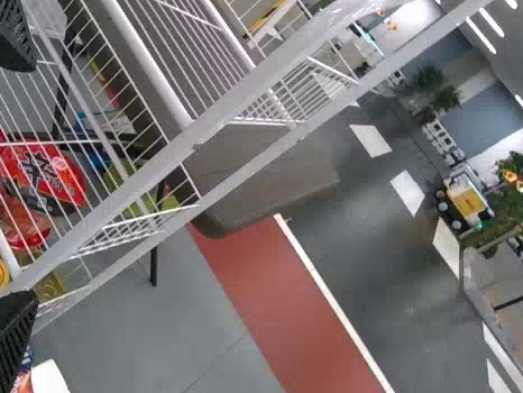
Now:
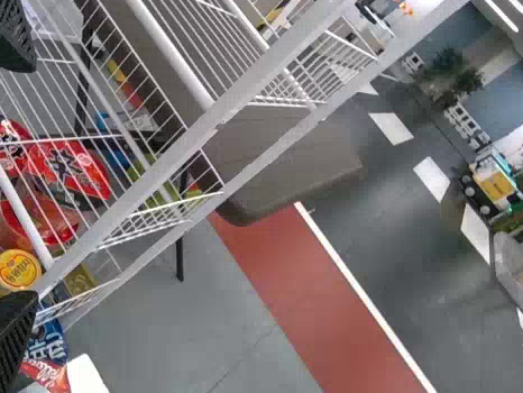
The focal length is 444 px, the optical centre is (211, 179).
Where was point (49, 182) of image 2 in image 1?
[21, 185]
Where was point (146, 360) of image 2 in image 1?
[114, 366]
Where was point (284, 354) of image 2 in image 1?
[254, 363]
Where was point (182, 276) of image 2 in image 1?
[155, 281]
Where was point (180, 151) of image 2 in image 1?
[158, 166]
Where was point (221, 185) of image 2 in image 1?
[198, 198]
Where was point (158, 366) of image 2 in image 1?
[127, 372]
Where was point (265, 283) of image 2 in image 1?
[238, 291]
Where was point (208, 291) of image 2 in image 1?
[181, 297]
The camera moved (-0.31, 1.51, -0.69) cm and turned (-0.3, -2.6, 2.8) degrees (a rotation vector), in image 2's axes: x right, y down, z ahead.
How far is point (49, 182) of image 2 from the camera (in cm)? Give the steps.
In image 1: (21, 185)
Lens distortion: small
Corrected for the turn = (21, 185) rotated by (0.3, 2.6, -2.8) degrees = (45, 191)
Shift in y = 191 - 182 = 9 px, too small to triangulate
Estimated depth ~ 65.4 cm
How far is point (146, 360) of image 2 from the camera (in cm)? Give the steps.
In image 1: (114, 366)
Lens distortion: small
Corrected for the turn = (114, 366) rotated by (0.3, 2.6, -2.8) degrees = (144, 366)
Shift in y = 366 - 360 = 6 px, too small to triangulate
Estimated depth ~ 132.1 cm
